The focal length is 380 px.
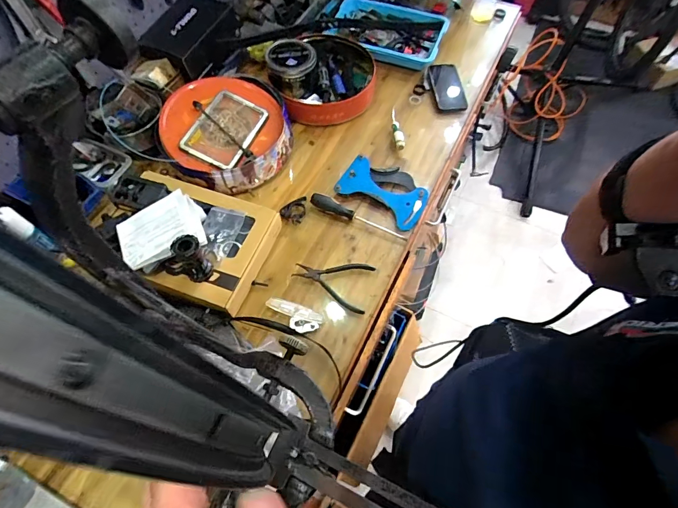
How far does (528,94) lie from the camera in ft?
7.809

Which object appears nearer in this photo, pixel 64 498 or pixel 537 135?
pixel 64 498

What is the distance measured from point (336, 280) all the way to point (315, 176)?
0.295 meters

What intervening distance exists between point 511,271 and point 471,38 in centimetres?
97.4

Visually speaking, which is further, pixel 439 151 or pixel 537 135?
pixel 537 135

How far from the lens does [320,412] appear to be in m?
0.312

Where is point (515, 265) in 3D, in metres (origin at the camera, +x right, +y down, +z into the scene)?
(0.802, 0.052, 1.730)

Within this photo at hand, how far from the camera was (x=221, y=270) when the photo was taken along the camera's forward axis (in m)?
0.706

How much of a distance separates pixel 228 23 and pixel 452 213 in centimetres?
123.9

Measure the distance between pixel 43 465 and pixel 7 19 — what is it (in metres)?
0.752

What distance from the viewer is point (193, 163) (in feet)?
2.651

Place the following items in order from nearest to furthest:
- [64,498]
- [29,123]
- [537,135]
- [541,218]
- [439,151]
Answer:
[29,123]
[64,498]
[439,151]
[541,218]
[537,135]

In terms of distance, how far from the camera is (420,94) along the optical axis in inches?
41.26

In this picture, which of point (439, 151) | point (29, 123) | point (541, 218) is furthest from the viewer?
point (541, 218)

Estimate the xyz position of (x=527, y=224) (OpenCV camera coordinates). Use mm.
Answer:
(918, -142, 1852)

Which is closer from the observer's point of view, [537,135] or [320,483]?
[320,483]

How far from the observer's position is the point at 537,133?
2.111 m

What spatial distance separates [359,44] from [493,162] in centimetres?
119.9

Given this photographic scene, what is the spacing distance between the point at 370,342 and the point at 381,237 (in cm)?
22.5

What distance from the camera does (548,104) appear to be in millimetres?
2125

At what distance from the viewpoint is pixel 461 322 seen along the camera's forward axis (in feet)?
4.989

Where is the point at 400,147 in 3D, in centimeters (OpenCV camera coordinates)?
(14.9, -25.9, 92.3)

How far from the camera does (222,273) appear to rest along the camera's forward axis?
27.68 inches
